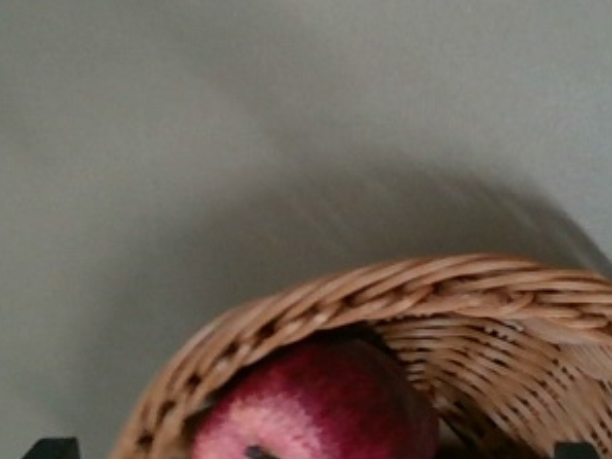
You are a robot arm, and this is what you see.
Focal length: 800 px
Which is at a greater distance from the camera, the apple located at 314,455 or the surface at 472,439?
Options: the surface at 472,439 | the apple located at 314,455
the surface at 472,439
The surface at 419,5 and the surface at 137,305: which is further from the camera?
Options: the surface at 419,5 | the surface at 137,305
the surface at 137,305
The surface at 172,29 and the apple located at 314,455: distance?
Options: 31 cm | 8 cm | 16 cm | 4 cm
16 cm
